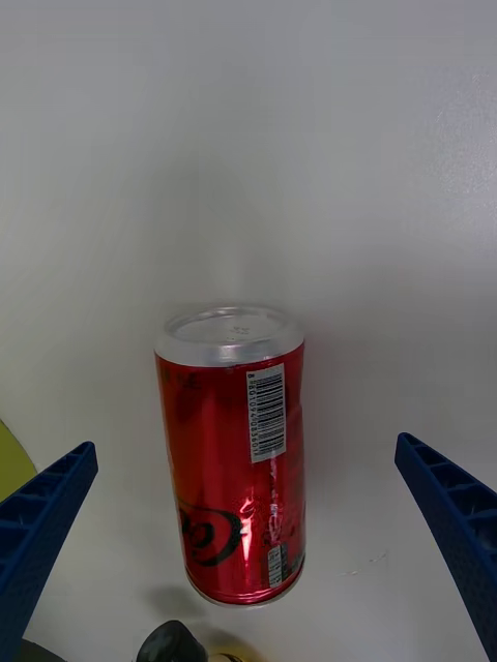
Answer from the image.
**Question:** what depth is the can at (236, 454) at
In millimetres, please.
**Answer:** Approximately 130 millimetres

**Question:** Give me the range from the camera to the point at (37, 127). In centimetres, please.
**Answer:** Approximately 16.9 centimetres

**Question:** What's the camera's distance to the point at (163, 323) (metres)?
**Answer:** Approximately 0.182 metres

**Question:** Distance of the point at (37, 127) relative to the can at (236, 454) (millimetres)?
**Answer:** Approximately 157 millimetres

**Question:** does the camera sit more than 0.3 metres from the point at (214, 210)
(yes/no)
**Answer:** No

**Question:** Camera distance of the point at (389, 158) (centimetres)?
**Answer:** Approximately 13.6 centimetres

